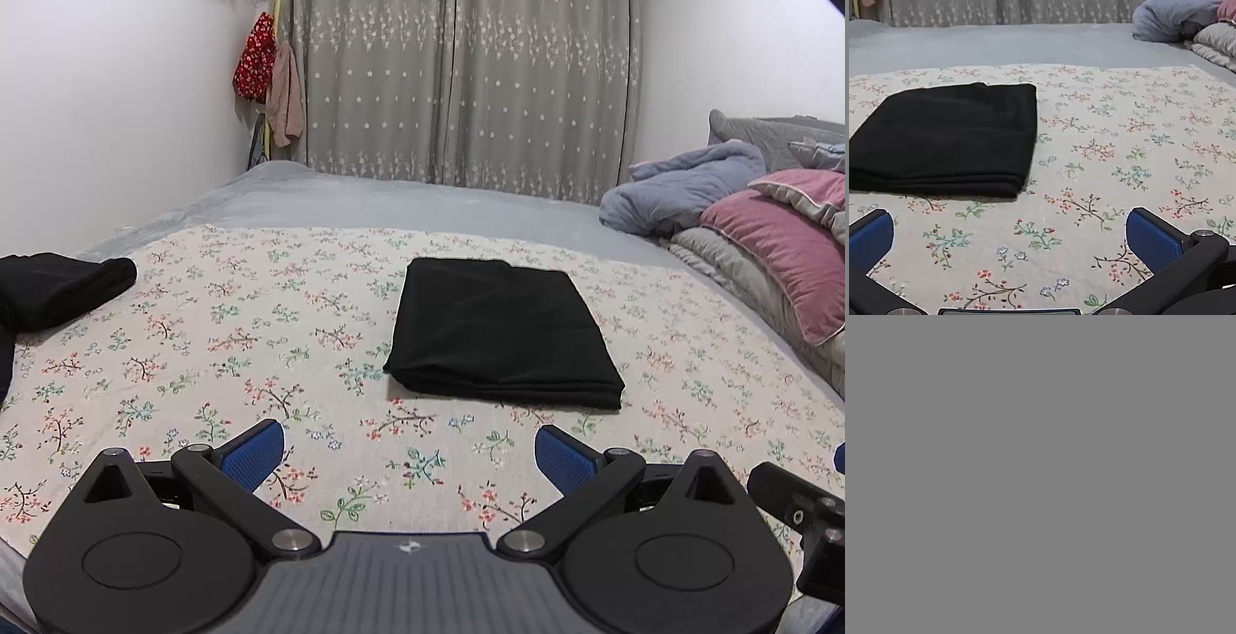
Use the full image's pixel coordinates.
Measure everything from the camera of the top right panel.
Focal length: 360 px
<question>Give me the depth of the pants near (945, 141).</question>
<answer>approx. 40.3 centimetres</answer>
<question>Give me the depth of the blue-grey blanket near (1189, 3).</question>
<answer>approx. 91.8 centimetres</answer>
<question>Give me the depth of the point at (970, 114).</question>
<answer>approx. 48.1 centimetres</answer>
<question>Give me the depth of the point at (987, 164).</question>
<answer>approx. 36.2 centimetres</answer>
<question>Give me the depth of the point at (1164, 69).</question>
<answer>approx. 76.8 centimetres</answer>
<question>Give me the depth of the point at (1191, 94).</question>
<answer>approx. 61.5 centimetres</answer>
